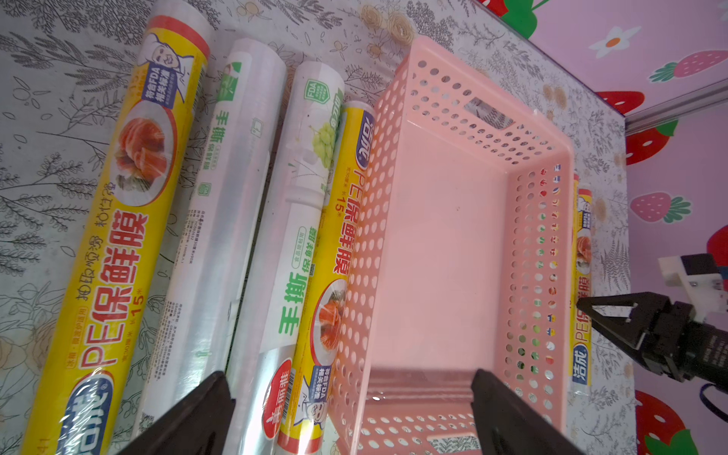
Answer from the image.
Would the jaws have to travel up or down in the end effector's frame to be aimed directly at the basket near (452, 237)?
You'd move down.
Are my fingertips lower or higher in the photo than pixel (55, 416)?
The fingertips are higher in the photo.
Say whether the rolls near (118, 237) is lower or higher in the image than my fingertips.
The rolls near (118, 237) is higher in the image.
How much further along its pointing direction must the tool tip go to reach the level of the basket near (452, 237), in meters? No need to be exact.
About 0.23 m along the axis.
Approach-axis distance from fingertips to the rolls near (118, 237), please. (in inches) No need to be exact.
Something like 3 in.
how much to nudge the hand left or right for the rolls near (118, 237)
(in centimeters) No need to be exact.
Something like 15 cm to the left.
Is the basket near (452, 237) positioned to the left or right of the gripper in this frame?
Hmm, right.
